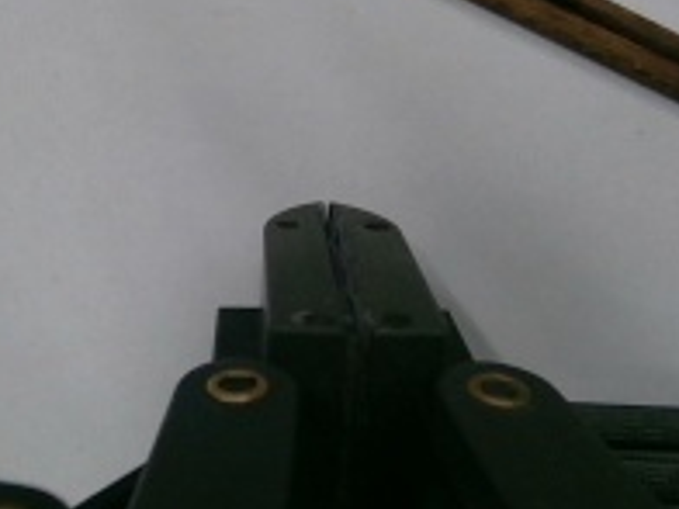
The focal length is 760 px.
The real-world distance between pixel 386,226 and pixel 632,192 is approximately 1.8 inches.
Pixel 666,188 appears at a camera distance of 4.9 inches.
The distance from pixel 133,112 to pixel 1,503 is 3.2 inches.
The nearer to the camera, of pixel 1,503 and pixel 386,226, is pixel 1,503.
